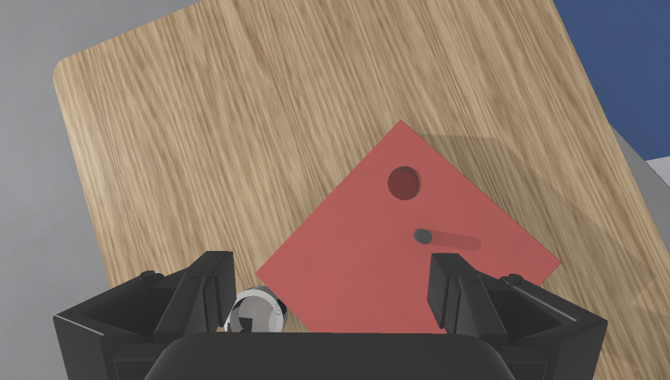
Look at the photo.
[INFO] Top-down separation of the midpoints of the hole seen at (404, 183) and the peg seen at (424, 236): 3.1 centimeters
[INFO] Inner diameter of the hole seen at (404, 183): 2.0 centimeters
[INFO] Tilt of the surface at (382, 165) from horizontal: 0 deg
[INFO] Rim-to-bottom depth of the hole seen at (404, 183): 2.3 centimeters
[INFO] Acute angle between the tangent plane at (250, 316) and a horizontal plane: 0 deg
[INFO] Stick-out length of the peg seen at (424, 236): 1.3 centimeters
